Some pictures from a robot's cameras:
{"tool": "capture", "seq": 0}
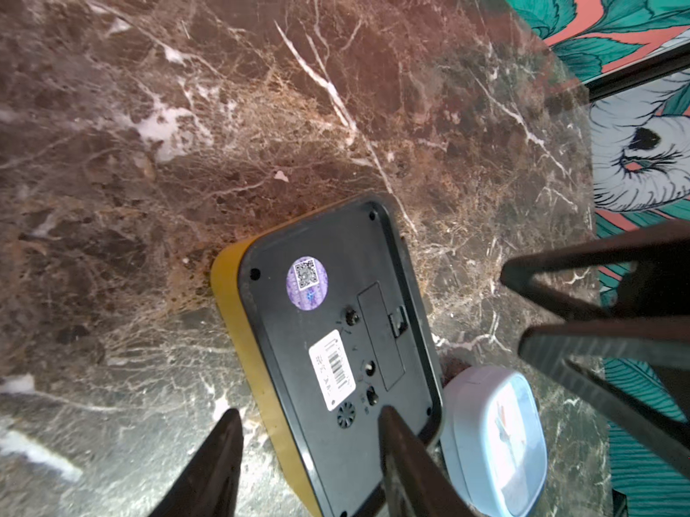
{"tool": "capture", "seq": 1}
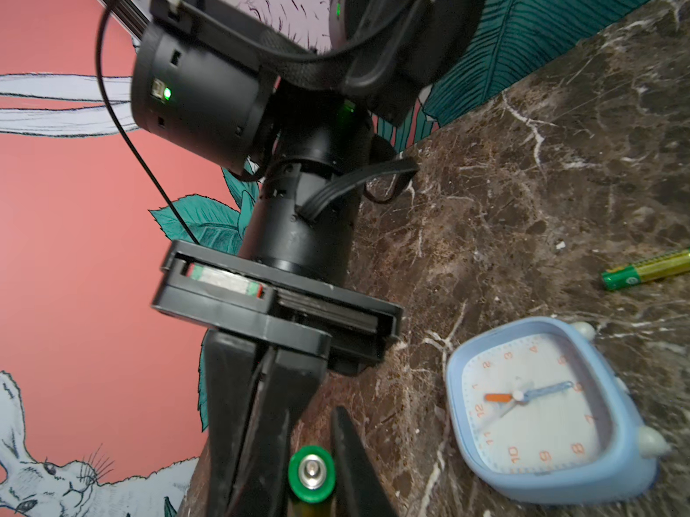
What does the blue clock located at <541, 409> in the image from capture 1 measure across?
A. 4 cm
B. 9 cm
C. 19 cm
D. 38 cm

B.

